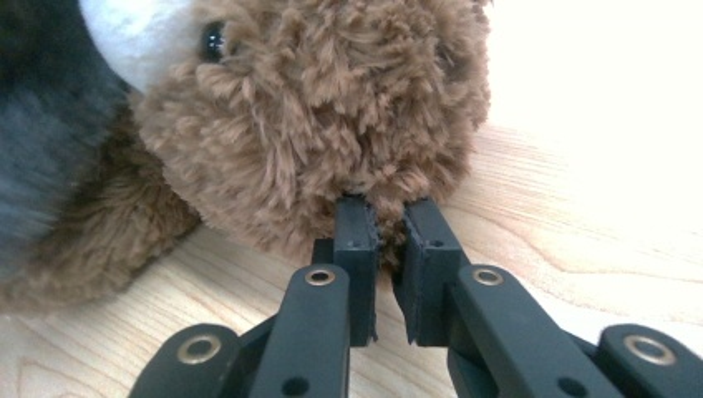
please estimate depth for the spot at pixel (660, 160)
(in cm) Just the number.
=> 13.4
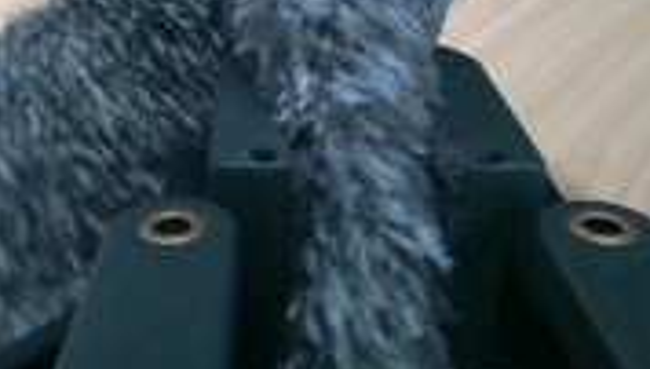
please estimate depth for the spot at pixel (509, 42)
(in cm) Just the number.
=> 33.7
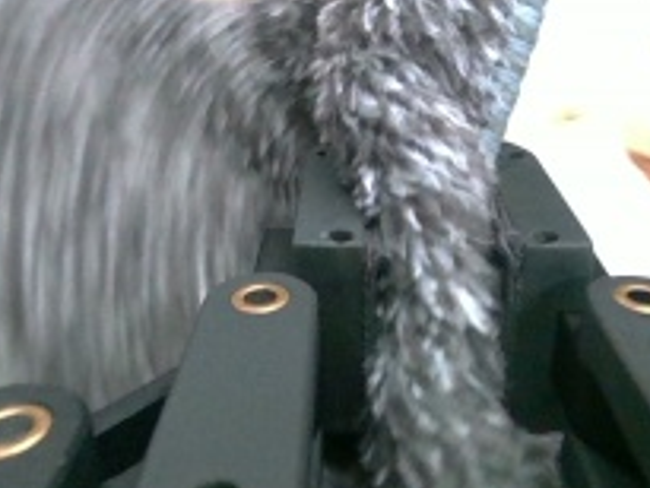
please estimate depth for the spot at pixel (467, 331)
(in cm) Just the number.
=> 8.5
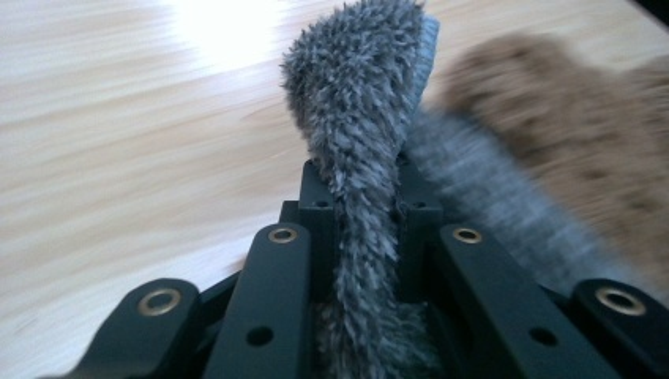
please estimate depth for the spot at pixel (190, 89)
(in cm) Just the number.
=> 24.5
